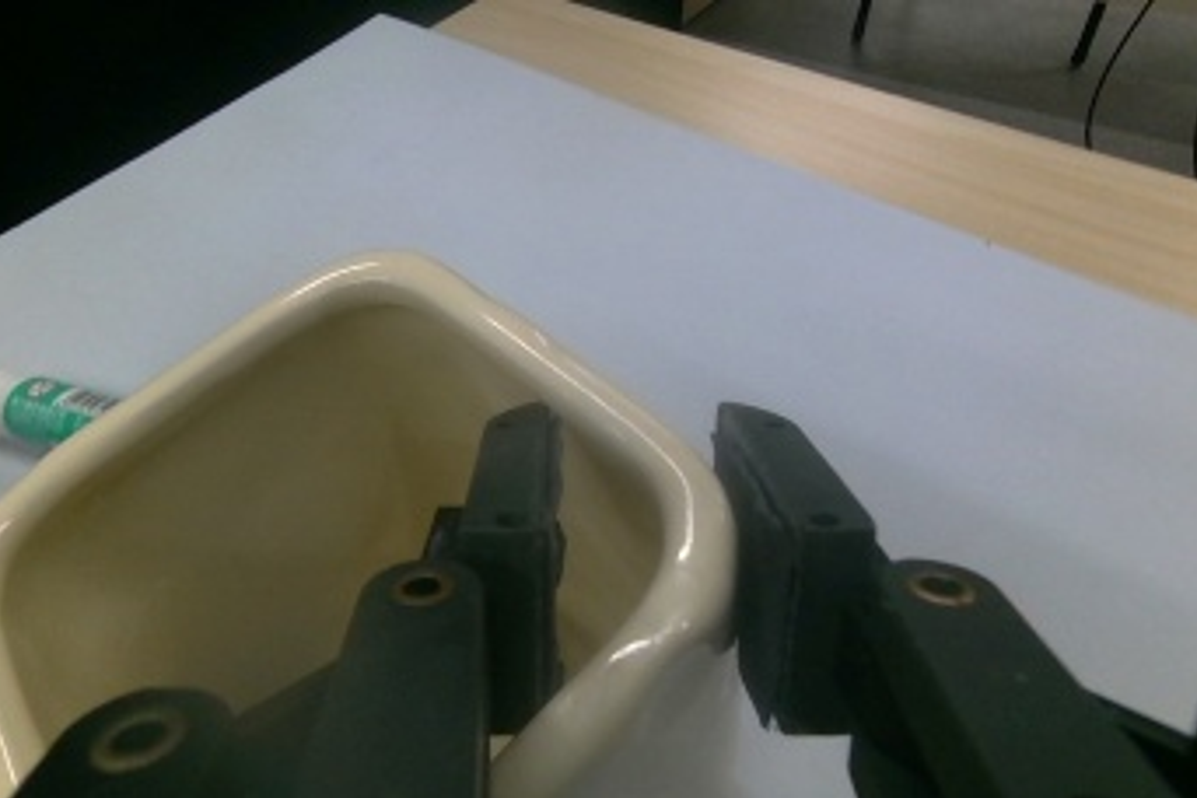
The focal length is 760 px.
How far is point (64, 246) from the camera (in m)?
0.377
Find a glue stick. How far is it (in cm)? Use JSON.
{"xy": [33, 411], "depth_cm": 27.0}
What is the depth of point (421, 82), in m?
0.416
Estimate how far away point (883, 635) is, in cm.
6.6
